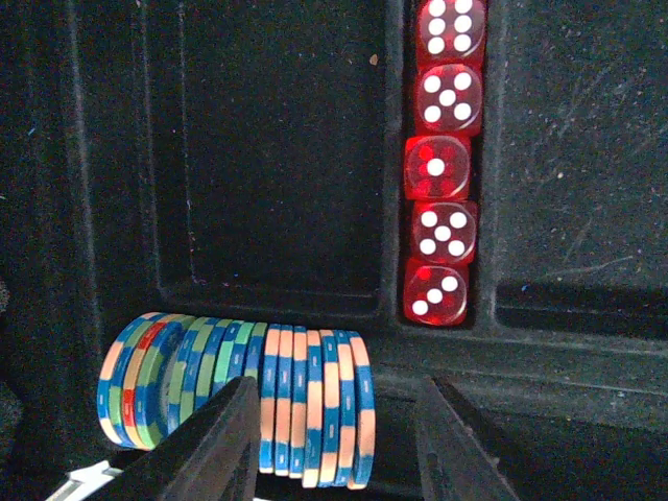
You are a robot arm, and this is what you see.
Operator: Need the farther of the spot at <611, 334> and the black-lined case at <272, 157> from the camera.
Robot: the black-lined case at <272, 157>
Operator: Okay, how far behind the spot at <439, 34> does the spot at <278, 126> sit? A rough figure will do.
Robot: 1 inch
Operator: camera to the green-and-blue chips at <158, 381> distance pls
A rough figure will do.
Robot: 4 inches
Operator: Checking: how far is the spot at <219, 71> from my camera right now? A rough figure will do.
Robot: 5 inches
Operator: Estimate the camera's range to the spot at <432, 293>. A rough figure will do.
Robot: 4 inches
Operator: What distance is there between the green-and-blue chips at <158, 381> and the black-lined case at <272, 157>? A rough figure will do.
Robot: 3 inches
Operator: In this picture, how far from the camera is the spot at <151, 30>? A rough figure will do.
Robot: 5 inches
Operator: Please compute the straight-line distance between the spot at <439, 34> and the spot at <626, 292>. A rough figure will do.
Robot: 3 inches
